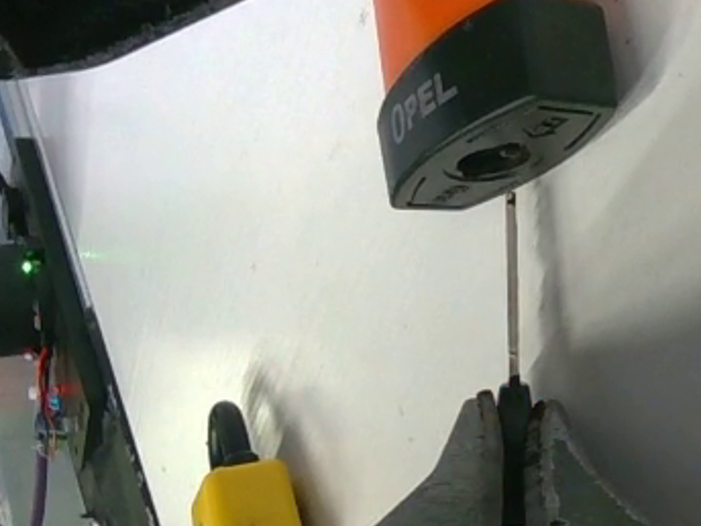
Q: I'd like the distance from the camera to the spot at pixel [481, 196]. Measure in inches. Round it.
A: about 6 inches
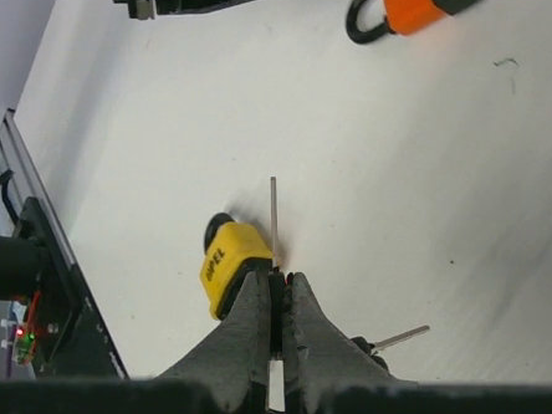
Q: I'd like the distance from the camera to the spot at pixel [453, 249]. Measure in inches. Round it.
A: about 9 inches
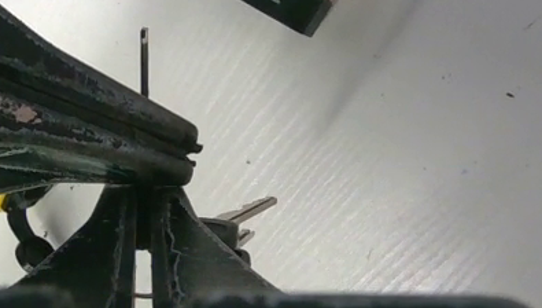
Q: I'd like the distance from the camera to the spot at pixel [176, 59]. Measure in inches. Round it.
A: about 11 inches
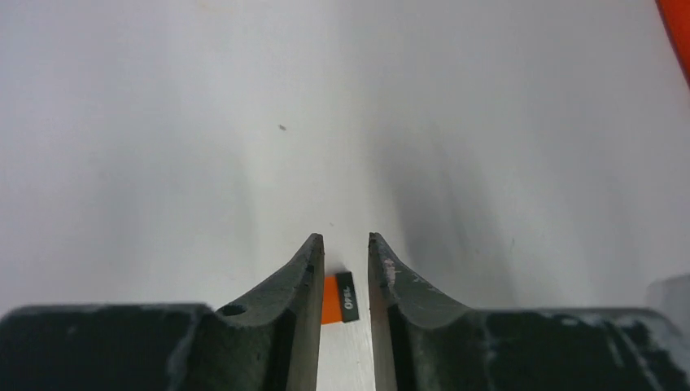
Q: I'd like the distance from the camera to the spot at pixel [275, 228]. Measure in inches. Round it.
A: about 14 inches
